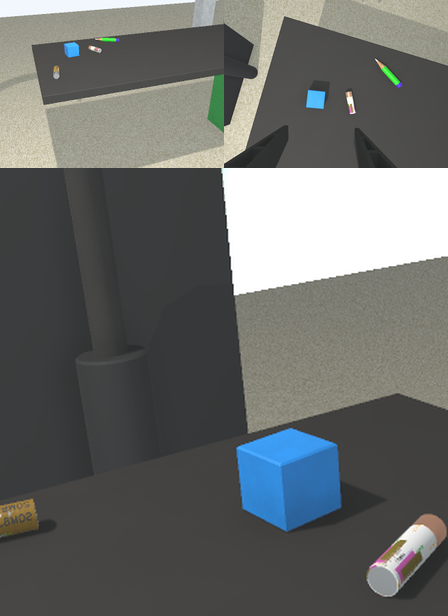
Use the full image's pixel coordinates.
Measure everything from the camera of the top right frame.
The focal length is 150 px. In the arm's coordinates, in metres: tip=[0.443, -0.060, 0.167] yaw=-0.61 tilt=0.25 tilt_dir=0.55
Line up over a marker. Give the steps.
Marker: pixel (389, 74)
Spot straight below the gripper: (318, 106)
Offset right in the picture ≈ 0.211 m
Offset up in the picture ≈ 0.100 m
Picture right, in the arm's axes = (cos(yaw), sin(yaw)) = (cos(-0.61), sin(-0.61)) = (0.820, -0.573)
Picture up, in the arm's axes = (-sin(yaw), cos(yaw)) = (0.573, 0.820)
Move = offset right · picture right + offset up · picture up = 0.211 · (0.820, -0.573) + 0.100 · (0.573, 0.820) = (0.230, -0.039) m
Goal = tip + move = (0.443, -0.060) + (0.230, -0.039) = (0.673, -0.099) m
Distance to move = √(0.230² + (-0.039)²) = 0.233 m
Already lined up (within 0.02 m)? 0.233 ≥ 0.02, so no
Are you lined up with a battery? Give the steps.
Battery: pixel (350, 102)
Spot straight below the gripper: (318, 106)
Offset right in the picture ≈ 0.093 m
Offset up in the picture ≈ 0.010 m
Picture right, in the arm's axes = (cos(yaw), sin(yaw)) = (cos(-0.61), sin(-0.61)) = (0.820, -0.573)
Picture up, in the arm's axes = (-sin(yaw), cos(yaw)) = (0.573, 0.820)
Move = offset right · picture right + offset up · picture up = 0.093 · (0.820, -0.573) + 0.010 · (0.573, 0.820) = (0.082, -0.045) m
Goal = tip + move = (0.443, -0.060) + (0.082, -0.045) = (0.525, -0.105) m
Distance to move = √(0.082² + (-0.045)²) = 0.094 m
Lined up (within 0.02 m)? 0.094 ≥ 0.02, so no
